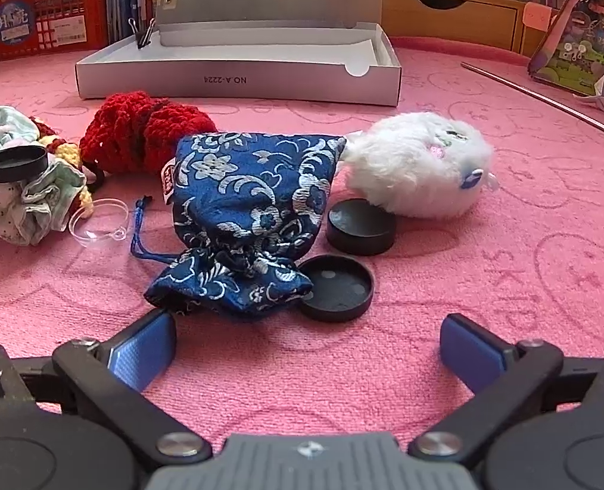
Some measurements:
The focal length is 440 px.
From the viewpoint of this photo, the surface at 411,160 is 0.19 meters away.
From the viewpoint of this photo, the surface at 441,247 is 0.20 meters away.
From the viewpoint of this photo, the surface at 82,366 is 0.08 meters away.
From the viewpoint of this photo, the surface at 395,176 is 0.19 meters away.
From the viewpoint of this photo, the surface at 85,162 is 0.23 meters away.
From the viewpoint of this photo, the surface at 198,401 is 0.14 meters away.
